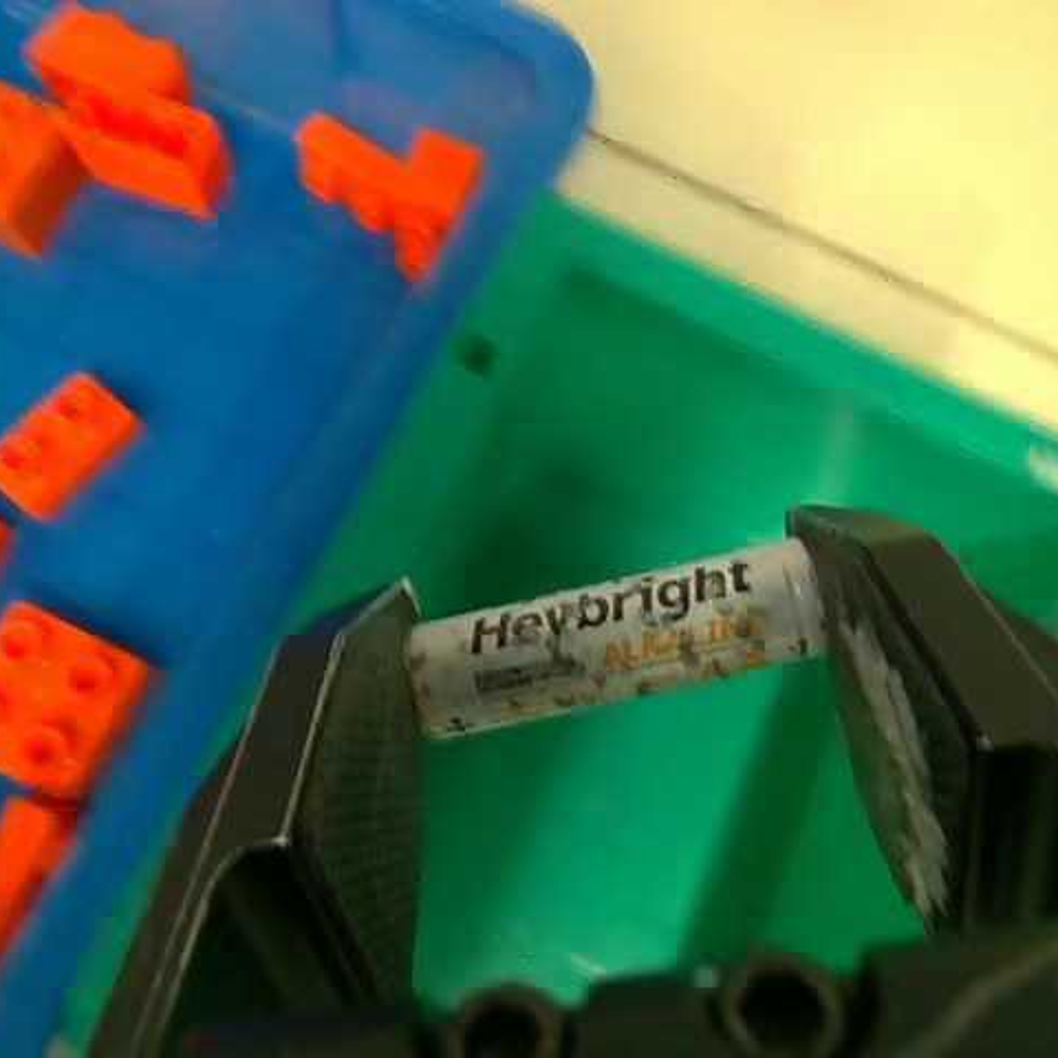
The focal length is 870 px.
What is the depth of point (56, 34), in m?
0.198
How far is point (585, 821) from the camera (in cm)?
19.5
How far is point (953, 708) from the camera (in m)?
0.062
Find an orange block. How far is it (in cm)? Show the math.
Pixel: (78, 428)
Edge pixels: (7, 495), (111, 396)
Size in pixels = √((111 − 7)² + (495 − 396)²) = 144 px
Physical size ≈ 3.0 cm
Distance from the camera = focal length × physical size ÷ size in pixels = 870 × 3.0 ÷ 144 = 18.1 cm
